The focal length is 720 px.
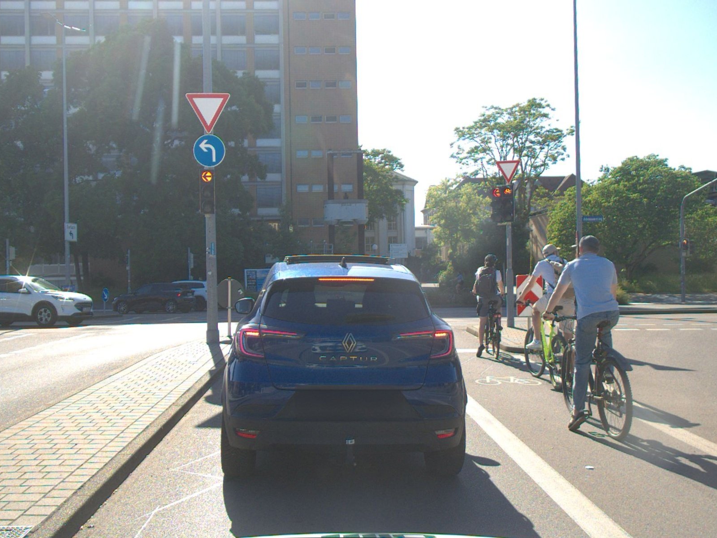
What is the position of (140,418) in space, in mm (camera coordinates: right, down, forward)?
(-2037, 1337, 6732)

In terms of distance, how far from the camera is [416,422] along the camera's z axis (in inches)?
189

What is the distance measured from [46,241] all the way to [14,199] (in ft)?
12.1

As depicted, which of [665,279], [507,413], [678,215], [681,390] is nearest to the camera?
[507,413]

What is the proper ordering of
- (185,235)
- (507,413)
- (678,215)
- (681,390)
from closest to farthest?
(507,413)
(681,390)
(678,215)
(185,235)

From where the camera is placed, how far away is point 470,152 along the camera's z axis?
7045 centimetres

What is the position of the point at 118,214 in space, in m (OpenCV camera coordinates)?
(-16.40, -3.53, 48.98)

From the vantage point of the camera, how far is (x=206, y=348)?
12.7 metres

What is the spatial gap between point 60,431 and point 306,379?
2680mm

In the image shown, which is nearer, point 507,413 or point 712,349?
point 507,413

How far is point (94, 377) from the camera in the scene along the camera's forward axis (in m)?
10.2

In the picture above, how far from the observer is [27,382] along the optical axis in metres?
9.96

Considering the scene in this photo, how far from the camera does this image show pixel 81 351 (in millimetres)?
14115

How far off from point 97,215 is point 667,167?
3609 centimetres

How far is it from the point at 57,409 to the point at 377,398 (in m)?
3.86

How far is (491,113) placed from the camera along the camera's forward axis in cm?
6726

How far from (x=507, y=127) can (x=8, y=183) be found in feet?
137

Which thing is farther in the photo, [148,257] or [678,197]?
[148,257]

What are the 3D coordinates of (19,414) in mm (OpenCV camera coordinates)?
(-3627, 1482, 7669)

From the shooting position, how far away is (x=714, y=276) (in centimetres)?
4625

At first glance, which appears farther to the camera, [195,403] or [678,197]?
[678,197]

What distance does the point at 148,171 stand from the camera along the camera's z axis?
49.9 meters

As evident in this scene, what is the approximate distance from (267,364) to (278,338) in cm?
18
